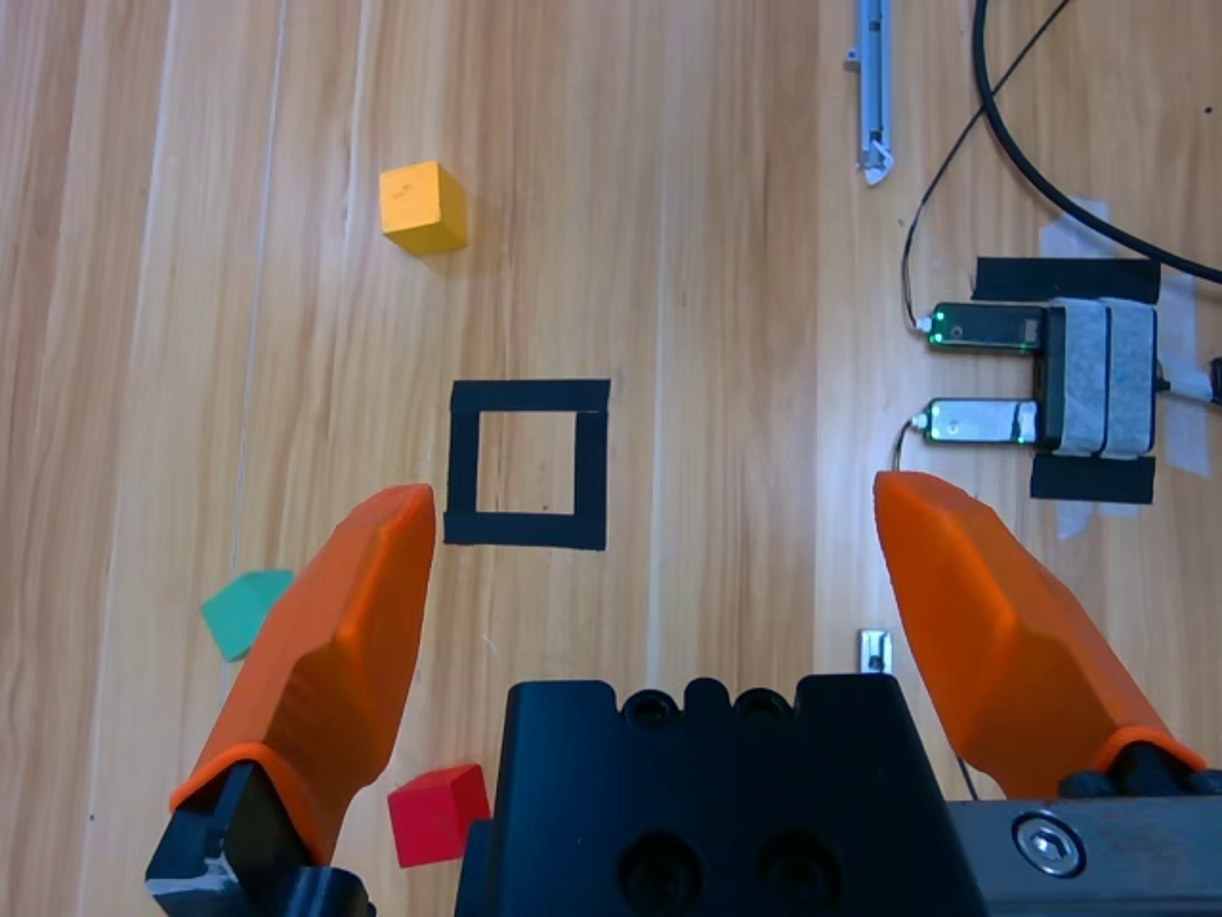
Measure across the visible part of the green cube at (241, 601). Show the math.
Actual size ≈ 5.1 cm
Opposite edges: (215, 644), (262, 569)
Apparent size = √((262 − 215)² + (644 − 569)²) = 89 px
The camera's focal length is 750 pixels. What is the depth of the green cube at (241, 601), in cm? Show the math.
Depth = focal length × actual size / apparent size = 750 × 5.1 / 89 = 43.0 cm
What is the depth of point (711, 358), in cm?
43.7
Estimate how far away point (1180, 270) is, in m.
0.37
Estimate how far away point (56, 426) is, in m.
0.55
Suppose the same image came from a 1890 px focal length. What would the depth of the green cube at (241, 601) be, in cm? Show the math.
Depth = focal length × actual size / apparent size = 1890 × 5.1 / 89 = 108.3 cm
